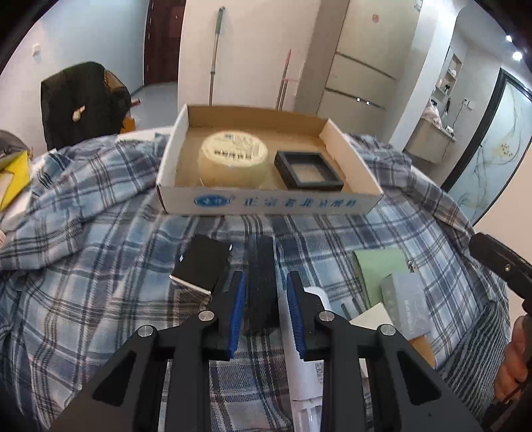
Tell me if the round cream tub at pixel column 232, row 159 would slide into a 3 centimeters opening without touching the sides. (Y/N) N
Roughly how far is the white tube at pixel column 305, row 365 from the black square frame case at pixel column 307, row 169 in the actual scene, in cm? 22 centimeters
